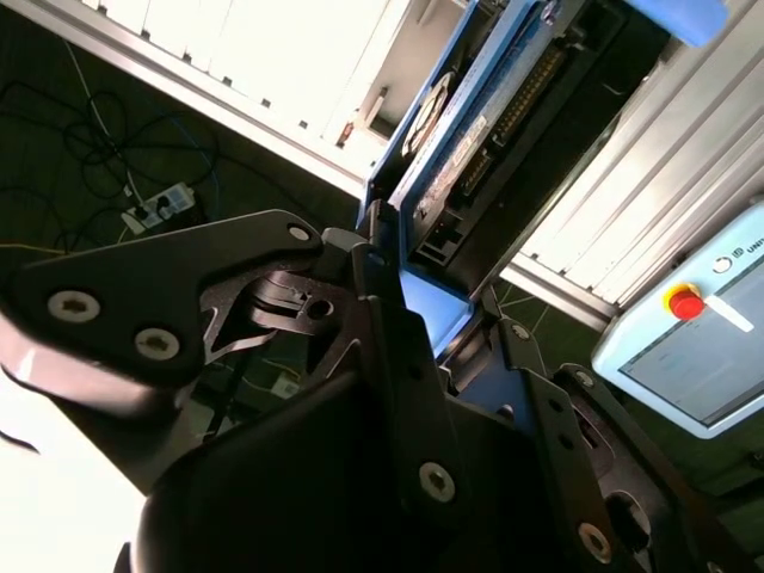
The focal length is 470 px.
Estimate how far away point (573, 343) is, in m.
1.631
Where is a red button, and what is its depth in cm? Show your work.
Position in the image: (685, 305)
Endpoints: (674, 293), (698, 317)
Apparent span = √((698 − 674)² + (317 − 293)²) = 34 px
Physical span ≈ 3.3 cm
Depth = focal length × physical span / apparent span = 470 × 3.3 / 34 = 45.6 cm
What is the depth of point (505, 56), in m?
0.126
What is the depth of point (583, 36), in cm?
11.1
